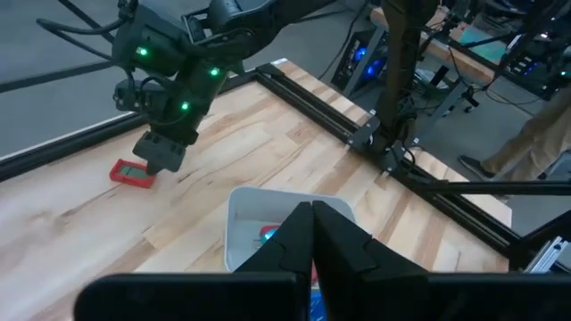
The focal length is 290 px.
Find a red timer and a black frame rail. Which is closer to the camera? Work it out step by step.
Red timer: at (128, 173), depth ≈ 46.3 cm
Black frame rail: at (516, 246), depth ≈ 59.3 cm
Compare the depths: 46.3 < 59.3
Closer: red timer
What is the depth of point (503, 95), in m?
3.595
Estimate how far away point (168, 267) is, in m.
0.394
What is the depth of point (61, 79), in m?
1.766
